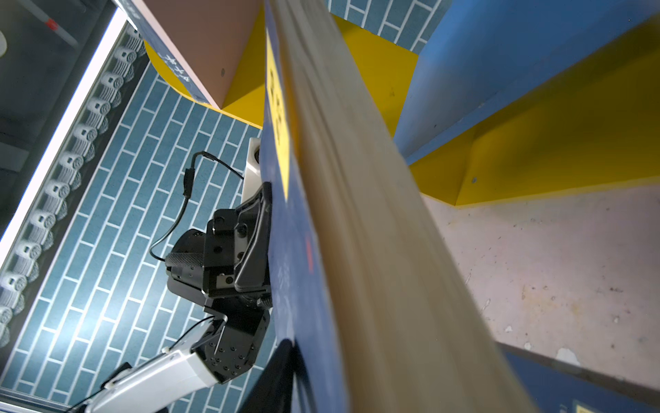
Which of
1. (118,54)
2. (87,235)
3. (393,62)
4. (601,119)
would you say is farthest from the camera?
(118,54)

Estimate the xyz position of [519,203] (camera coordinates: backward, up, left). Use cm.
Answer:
(-27.5, 1.4, -21.8)

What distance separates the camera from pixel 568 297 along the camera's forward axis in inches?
7.71

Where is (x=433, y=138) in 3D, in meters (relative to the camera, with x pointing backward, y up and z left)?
(-0.214, 0.066, -0.091)

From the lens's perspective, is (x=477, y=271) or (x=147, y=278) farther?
(x=147, y=278)

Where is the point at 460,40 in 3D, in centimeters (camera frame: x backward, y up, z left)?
(-22.8, 16.2, -12.3)

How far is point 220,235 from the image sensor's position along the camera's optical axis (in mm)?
193

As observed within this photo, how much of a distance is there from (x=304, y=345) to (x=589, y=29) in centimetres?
16.7

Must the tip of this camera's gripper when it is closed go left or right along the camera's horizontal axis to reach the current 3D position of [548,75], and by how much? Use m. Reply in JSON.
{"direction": "right", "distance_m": 0.111}

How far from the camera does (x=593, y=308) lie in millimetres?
178

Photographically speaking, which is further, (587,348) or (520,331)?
(520,331)

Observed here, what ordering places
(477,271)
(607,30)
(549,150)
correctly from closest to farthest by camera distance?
(607,30) < (549,150) < (477,271)

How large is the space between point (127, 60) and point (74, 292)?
60.6 centimetres

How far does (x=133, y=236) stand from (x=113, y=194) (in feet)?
0.393

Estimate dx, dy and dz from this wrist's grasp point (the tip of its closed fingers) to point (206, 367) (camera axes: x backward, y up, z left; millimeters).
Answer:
(-166, -109, 144)

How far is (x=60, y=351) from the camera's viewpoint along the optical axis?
1.915 ft

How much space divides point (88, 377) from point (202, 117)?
2.302 ft

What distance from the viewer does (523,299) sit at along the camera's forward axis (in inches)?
9.18

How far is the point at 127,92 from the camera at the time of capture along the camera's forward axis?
65.6cm

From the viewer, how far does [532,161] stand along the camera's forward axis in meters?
0.265

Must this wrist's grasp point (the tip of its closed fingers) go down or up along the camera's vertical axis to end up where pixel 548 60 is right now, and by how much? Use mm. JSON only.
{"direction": "up", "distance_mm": 123}

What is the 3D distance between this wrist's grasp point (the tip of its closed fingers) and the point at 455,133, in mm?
182

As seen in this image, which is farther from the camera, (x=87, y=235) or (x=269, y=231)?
(x=87, y=235)

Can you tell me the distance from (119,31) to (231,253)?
88.9cm

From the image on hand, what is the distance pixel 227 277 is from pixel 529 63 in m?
0.234

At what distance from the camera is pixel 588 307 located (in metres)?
0.181

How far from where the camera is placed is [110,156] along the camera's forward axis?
0.636m
